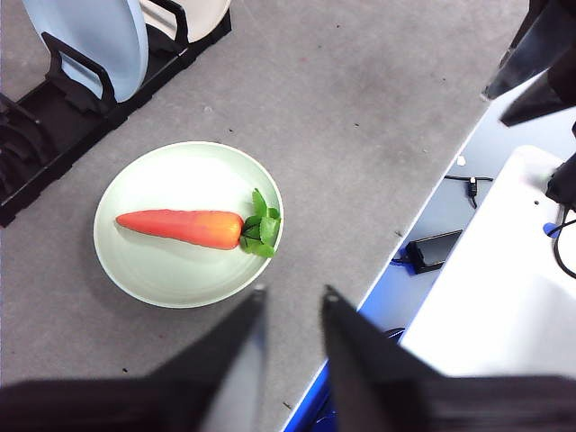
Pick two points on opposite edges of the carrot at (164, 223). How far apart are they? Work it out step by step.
Actual span ≈ 14.1 cm
Edge pixels: (116, 219), (240, 231)
Span in the image = √((240 − 116)² + (231 − 219)²) = 125 px
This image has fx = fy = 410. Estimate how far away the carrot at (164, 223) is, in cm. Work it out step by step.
Distance from the camera = focal length × actual span / span in the image = 410 × 14.1 / 125 = 46.2 cm
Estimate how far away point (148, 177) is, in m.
0.48
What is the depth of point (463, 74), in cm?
58.5
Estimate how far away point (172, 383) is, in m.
0.06
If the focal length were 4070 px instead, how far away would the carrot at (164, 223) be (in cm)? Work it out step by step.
Distance from the camera = focal length × actual span / span in the image = 4070 × 14.1 / 125 = 459.1 cm
